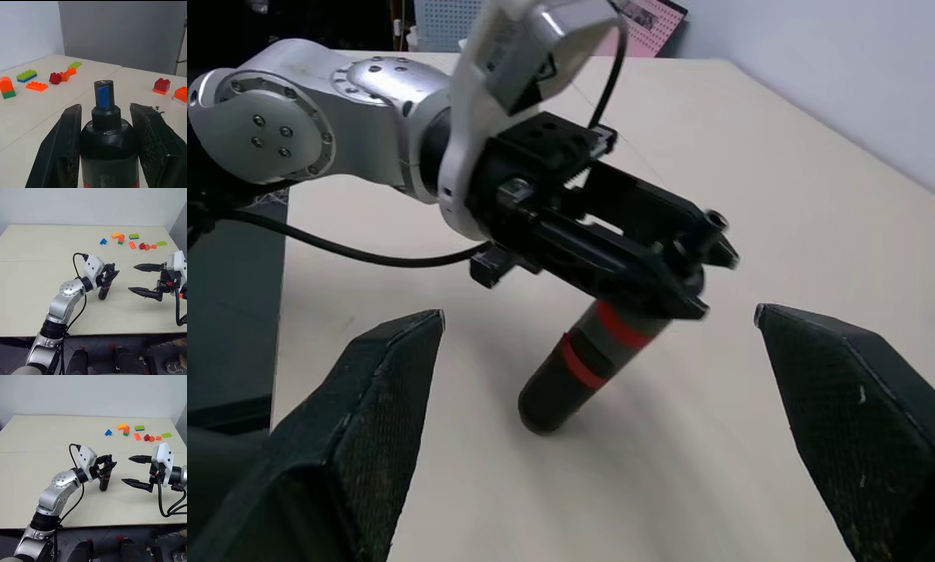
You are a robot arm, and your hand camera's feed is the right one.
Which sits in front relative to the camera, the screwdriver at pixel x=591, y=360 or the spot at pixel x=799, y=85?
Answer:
the screwdriver at pixel x=591, y=360
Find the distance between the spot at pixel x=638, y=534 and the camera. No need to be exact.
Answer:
roughly 0.24 metres
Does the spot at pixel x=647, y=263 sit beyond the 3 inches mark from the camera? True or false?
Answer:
true
